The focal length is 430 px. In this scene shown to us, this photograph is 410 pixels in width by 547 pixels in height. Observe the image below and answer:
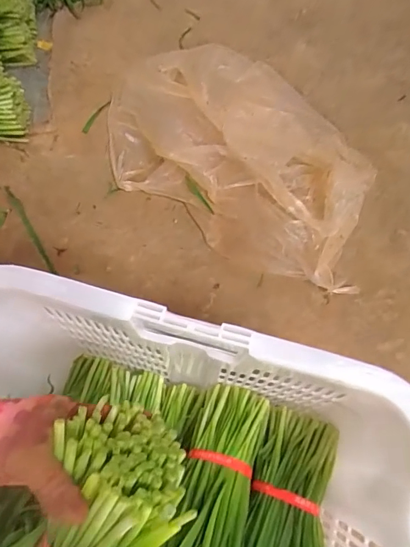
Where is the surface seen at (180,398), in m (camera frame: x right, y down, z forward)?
(-0.035, 0.177, 0.609)

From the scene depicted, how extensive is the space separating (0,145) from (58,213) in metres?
0.21

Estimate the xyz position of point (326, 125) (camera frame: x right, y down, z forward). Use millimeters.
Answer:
(240, -294, 848)

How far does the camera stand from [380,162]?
34.34 inches

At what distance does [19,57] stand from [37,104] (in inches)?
4.10

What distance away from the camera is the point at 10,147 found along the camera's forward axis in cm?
87.7

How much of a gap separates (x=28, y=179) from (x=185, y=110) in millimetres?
342

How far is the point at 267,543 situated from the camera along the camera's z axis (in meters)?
0.47

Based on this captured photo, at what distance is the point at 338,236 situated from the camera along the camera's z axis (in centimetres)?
76.9

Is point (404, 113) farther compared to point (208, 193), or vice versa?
point (404, 113)

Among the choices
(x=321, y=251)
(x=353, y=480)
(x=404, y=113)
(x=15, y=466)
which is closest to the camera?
(x=15, y=466)

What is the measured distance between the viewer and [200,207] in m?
0.81

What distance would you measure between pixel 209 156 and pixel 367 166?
313 millimetres

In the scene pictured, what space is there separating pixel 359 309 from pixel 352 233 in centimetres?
14.4

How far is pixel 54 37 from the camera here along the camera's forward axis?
1.02 meters

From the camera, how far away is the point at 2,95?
2.650 ft

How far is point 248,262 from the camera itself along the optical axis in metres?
0.77

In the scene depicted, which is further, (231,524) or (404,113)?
(404,113)

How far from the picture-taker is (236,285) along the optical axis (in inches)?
30.37

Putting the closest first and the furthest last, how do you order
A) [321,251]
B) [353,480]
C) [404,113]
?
[353,480]
[321,251]
[404,113]

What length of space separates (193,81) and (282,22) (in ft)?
1.25

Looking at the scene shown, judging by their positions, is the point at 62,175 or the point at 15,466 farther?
the point at 62,175

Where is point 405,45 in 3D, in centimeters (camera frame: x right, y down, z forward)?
(50.1, -56.7, 106.6)
